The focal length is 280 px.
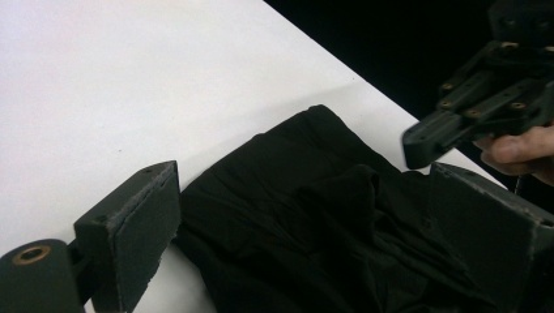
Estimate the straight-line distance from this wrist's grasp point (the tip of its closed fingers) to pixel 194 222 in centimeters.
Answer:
6.9

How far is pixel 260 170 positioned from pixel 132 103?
0.101 metres

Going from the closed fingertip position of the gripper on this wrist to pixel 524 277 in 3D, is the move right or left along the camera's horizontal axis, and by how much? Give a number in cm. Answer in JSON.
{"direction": "right", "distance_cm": 4.2}

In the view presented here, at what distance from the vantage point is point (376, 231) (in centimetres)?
20.8

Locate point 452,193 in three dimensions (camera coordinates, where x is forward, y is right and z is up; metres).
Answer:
(0.081, 0.050, -0.011)

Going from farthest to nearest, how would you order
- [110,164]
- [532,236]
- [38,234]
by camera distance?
[110,164] > [38,234] > [532,236]

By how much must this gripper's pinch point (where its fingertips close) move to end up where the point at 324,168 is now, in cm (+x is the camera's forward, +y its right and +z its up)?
(11.2, 2.8, -0.2)

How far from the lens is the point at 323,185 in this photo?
0.191 meters

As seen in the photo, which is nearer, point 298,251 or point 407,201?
point 298,251

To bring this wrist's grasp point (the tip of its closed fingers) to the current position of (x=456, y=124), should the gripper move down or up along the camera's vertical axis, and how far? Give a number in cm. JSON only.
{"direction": "up", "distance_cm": 2.8}

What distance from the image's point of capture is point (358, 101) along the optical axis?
1.239 feet

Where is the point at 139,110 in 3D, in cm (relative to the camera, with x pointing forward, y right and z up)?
(19.6, -9.6, 3.2)

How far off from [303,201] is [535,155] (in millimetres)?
160

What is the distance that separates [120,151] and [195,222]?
6.5 centimetres

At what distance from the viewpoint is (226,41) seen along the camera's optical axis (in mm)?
331

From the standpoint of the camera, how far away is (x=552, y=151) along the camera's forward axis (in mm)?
189

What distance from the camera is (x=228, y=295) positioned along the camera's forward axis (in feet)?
0.431

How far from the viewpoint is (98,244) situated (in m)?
0.058

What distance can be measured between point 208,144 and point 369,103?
0.853ft

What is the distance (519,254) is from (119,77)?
239 millimetres

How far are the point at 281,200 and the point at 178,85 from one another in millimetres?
131

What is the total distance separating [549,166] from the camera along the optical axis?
0.221 metres

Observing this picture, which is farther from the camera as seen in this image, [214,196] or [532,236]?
[214,196]

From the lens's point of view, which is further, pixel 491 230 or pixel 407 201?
pixel 407 201

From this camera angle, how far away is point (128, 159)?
0.166 meters

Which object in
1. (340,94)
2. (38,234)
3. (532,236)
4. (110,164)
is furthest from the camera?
(340,94)

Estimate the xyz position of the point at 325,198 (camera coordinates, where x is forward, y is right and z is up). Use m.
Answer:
(0.189, 0.033, -0.028)
